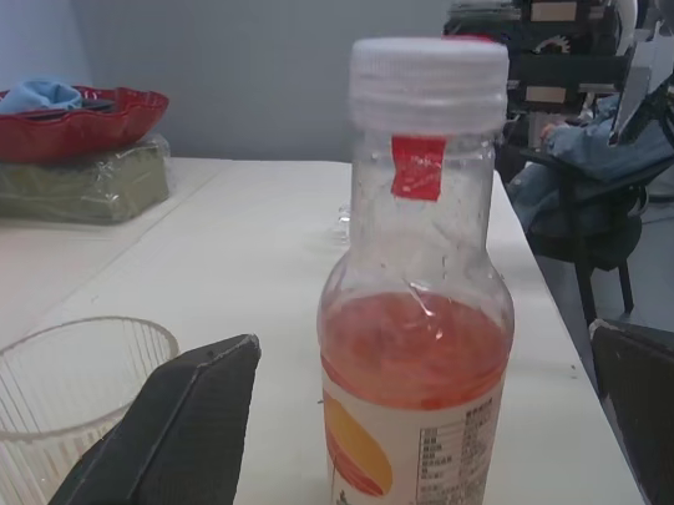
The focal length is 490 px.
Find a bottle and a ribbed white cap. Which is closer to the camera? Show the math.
Bottle: pixel (415, 317), depth ≈ 13.6 cm
Ribbed white cap: pixel (415, 86), depth ≈ 10.5 cm
Depths: 10.5 < 13.6
Closer to the camera: ribbed white cap
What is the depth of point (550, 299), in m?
0.40
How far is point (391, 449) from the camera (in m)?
0.15
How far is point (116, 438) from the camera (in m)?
0.06
